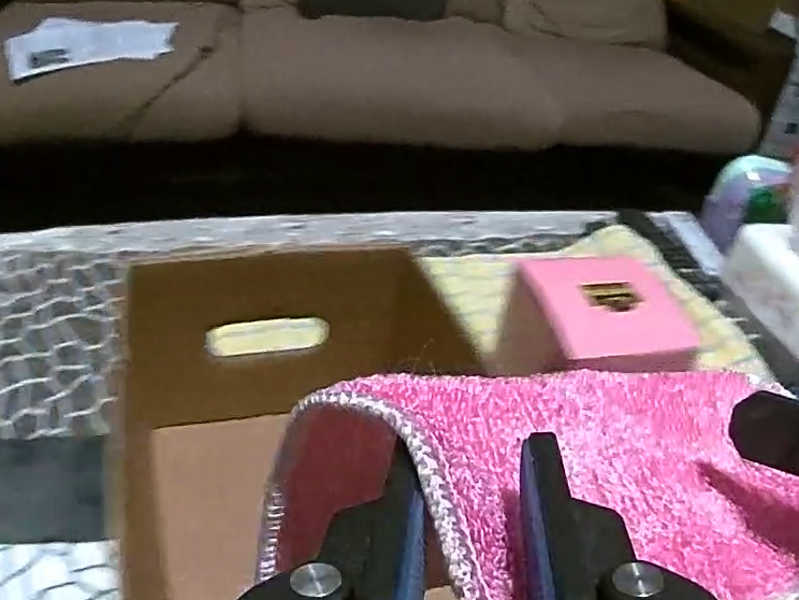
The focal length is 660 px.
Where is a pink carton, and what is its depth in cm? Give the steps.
Location: (589, 311)
Edges: (503, 317), (684, 311)
Apparent size = √((684 - 503)² + (317 - 311)²) = 181 px
True size ≈ 12.3 cm
Depth = focal length × true size / apparent size = 660 × 12.3 / 181 = 44.9 cm
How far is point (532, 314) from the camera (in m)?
0.428
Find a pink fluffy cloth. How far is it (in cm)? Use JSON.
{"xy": [756, 533], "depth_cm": 15.4}
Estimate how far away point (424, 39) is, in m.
1.365
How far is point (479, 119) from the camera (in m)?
1.219
